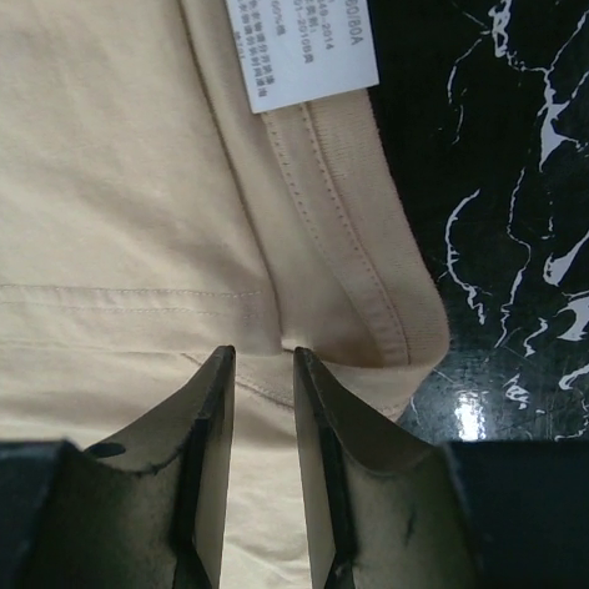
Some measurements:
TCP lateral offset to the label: 0.01 m to the right
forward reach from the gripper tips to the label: 0.03 m
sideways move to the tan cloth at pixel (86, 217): 0.05 m to the left
